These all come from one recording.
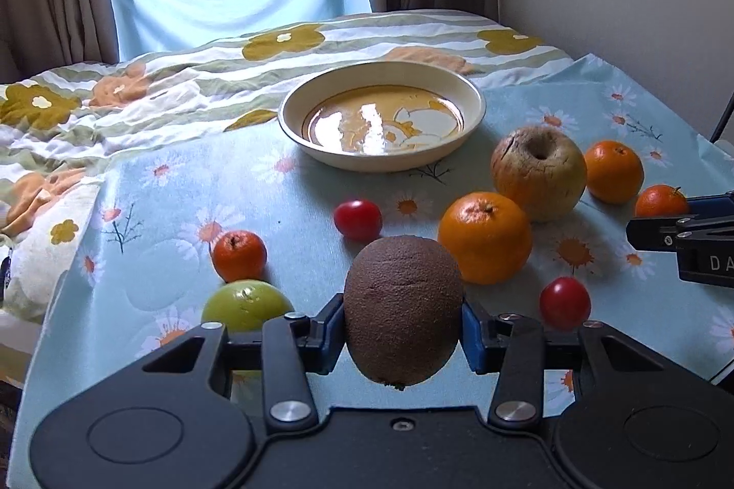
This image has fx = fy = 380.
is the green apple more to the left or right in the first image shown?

left

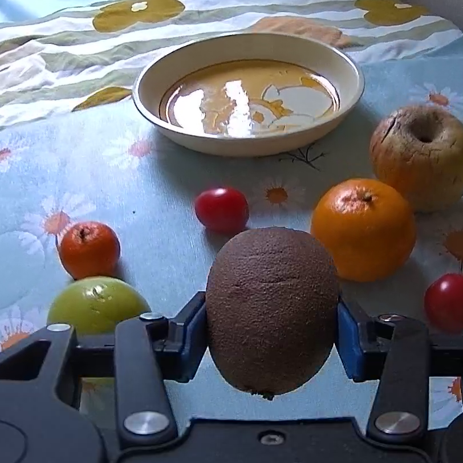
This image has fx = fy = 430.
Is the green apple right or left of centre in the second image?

left

